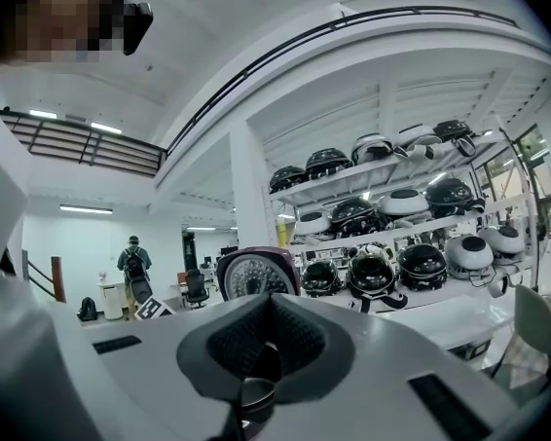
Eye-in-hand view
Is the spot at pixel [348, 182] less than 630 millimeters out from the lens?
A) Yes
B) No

B

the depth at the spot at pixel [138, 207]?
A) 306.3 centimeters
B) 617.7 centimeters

A

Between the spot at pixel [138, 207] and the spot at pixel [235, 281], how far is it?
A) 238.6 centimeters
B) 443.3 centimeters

B

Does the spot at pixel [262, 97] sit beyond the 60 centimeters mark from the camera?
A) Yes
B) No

A

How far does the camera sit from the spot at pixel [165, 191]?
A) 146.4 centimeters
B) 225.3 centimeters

B

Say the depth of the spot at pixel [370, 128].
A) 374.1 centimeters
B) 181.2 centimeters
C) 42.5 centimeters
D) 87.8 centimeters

B

